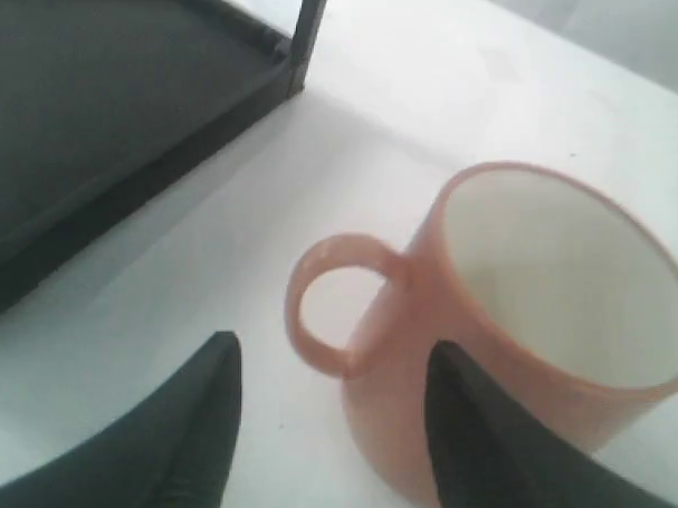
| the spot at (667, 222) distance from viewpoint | 363 millimeters |
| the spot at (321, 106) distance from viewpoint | 344 millimeters |
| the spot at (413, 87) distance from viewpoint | 395 millimeters |
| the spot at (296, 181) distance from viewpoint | 289 millimeters |
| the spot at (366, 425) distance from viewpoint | 191 millimeters |
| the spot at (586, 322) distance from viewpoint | 185 millimeters |
